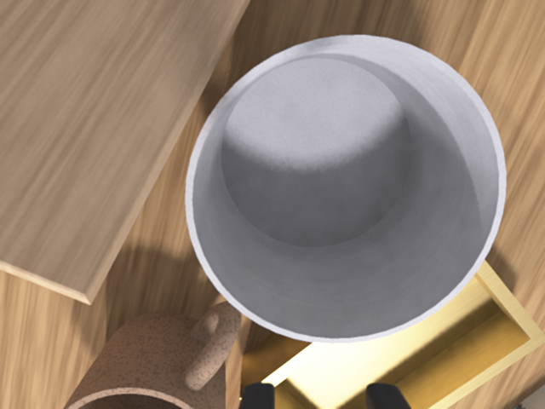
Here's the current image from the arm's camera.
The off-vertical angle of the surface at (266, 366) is 0 deg.
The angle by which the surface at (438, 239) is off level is 88 deg.
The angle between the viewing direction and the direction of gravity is 17 deg.
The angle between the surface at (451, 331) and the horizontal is 0 deg.
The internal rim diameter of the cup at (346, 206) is 93 mm.
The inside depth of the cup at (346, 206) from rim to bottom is 73 mm.
